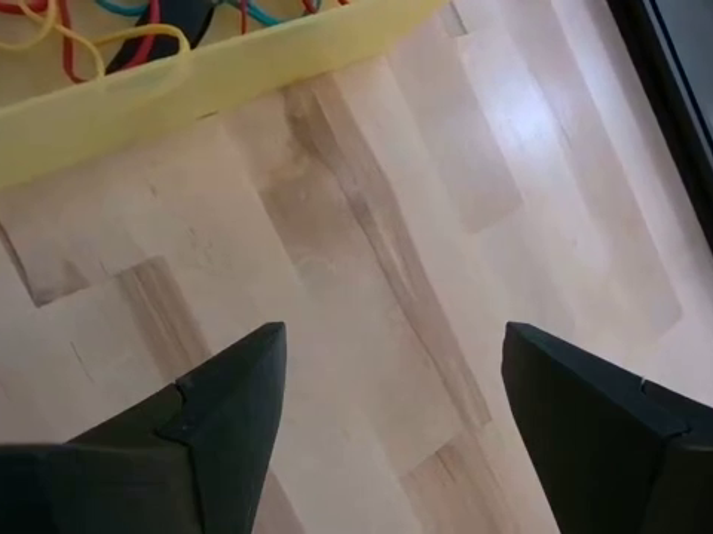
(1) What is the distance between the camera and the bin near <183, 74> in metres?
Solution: 0.134m
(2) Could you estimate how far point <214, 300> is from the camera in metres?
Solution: 0.184m
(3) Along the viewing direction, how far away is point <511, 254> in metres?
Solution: 0.249m
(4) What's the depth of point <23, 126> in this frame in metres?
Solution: 0.116m
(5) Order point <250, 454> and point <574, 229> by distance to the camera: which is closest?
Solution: point <250, 454>
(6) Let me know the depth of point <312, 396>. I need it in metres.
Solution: 0.195m
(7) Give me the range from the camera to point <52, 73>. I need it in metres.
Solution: 0.169m
